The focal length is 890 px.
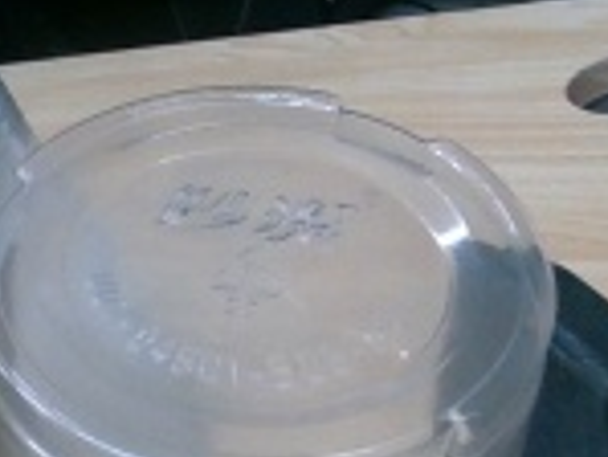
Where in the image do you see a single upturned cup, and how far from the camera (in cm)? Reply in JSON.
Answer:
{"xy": [259, 393], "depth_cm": 7.3}

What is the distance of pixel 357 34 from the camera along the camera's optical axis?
514mm

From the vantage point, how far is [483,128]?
398mm

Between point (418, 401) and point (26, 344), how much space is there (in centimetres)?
3.3

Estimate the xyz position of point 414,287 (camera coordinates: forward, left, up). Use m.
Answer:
(0.082, -0.009, -0.005)

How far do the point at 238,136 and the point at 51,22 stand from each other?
168.6cm

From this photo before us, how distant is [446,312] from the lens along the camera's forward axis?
0.081 meters

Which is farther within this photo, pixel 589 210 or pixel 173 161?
pixel 589 210

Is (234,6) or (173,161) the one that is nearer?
(173,161)

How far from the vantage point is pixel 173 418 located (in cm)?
7.0

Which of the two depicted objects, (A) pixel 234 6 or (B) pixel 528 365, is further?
(A) pixel 234 6

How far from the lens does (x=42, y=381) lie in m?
0.071

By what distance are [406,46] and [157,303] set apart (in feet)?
1.384

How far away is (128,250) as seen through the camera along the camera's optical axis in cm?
8.3

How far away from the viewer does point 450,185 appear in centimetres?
9.2

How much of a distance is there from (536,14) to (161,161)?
412mm

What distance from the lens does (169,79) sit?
0.543 meters

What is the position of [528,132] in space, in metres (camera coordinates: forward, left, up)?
(0.386, -0.089, 0.039)
